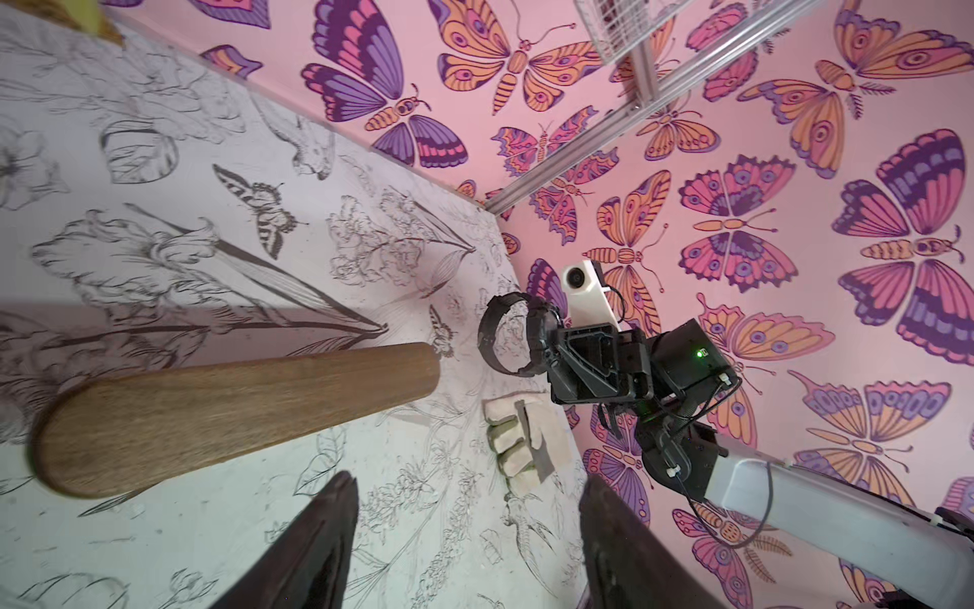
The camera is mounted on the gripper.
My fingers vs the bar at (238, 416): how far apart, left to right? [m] left by 0.129 m
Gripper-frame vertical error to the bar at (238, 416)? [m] down by 0.052 m
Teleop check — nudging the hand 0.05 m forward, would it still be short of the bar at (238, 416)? yes
